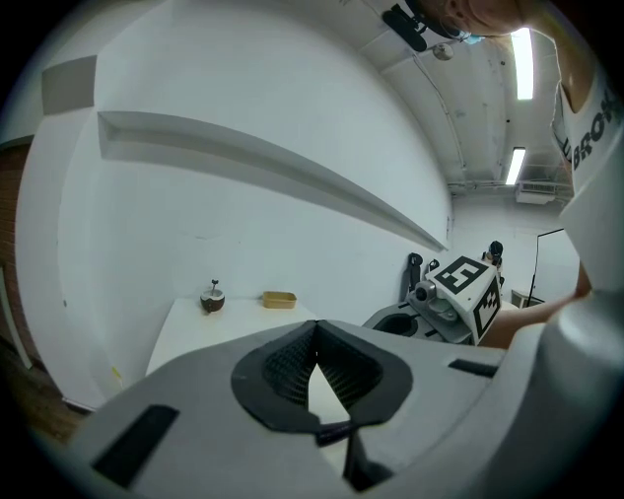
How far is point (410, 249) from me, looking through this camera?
about 189.9 centimetres
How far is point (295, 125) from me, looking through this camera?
about 62.6 centimetres
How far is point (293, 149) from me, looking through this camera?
about 64.1 centimetres
